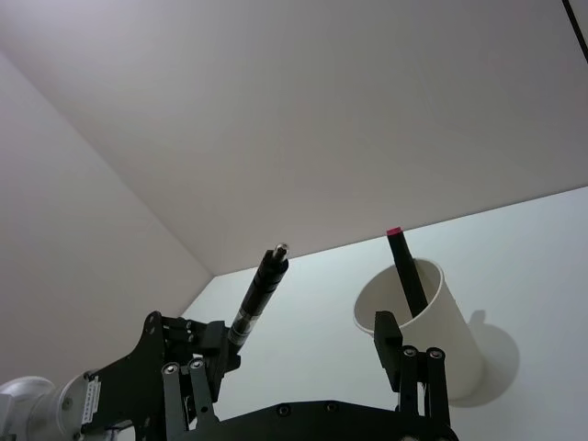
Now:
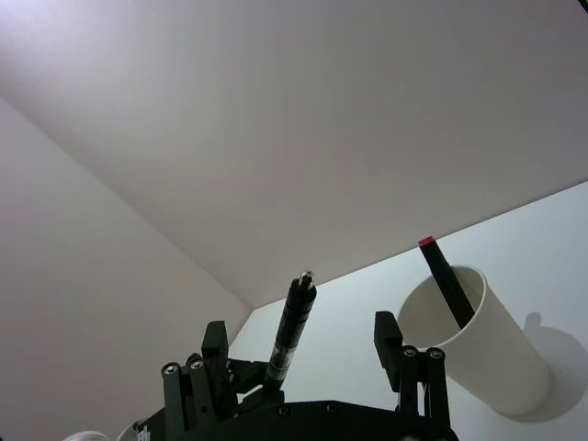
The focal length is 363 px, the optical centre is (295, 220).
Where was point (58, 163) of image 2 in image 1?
[23, 87]
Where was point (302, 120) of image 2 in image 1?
[292, 91]
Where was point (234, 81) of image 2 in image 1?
[229, 36]
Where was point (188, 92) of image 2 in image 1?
[178, 38]
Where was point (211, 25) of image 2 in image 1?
out of view
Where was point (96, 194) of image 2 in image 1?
[63, 128]
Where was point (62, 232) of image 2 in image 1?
[20, 163]
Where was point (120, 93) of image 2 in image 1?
[104, 24]
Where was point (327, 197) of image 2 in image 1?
[303, 173]
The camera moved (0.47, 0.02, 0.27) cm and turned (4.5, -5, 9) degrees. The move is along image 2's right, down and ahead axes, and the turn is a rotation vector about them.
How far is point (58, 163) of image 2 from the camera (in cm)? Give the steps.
Same point in image 1: (23, 87)
Lens distortion: small
Corrected for the turn = (23, 87) rotated by (-4.5, 5, -9) degrees = (61, 163)
Parallax in x = 61 - 58 = 3 px, too small to triangulate
Estimated depth ≈ 80.3 cm
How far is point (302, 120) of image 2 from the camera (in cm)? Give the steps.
Same point in image 1: (292, 91)
Lens distortion: small
Corrected for the turn = (292, 91) rotated by (-4.5, 5, -9) degrees = (306, 122)
Parallax in x = 306 - 302 = 4 px, too small to triangulate
Estimated depth ≈ 53.4 cm
